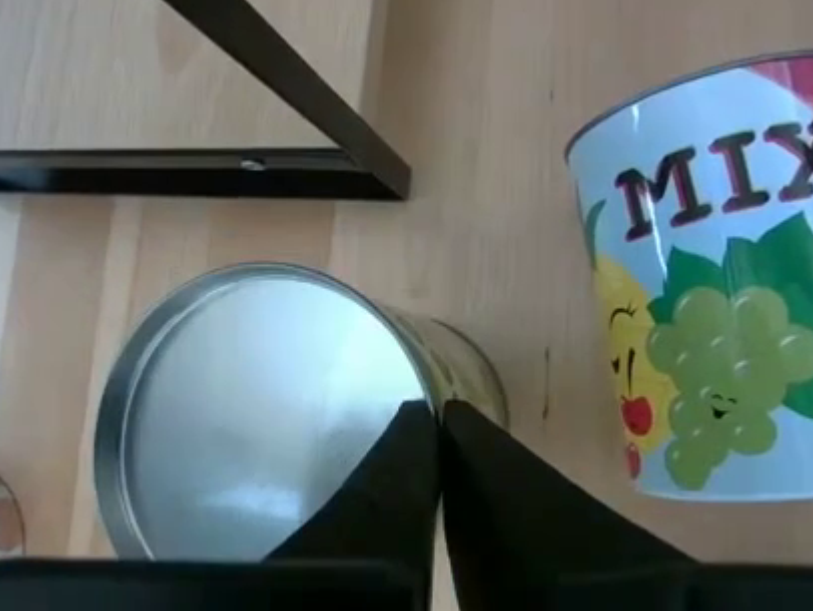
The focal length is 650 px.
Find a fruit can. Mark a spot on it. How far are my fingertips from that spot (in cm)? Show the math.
Where the fingertips would meet: at (432, 427), depth ≈ 11.0 cm
Fruit can: at (773, 367), depth ≈ 12.2 cm
Ahead = object depth − fingertip depth = 12.2 − 11.0 = 1.2 cm
Right of the fingertips ≈ 6.6 cm
Down from the fingertips ≈ -0.9 cm
Distance = √(ahead² + right² + down²) = √(1.2² + 6.6² + (-0.9)²) = 6.8 cm
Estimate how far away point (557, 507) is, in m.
0.069
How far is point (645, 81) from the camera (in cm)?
19.2
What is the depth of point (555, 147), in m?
0.199
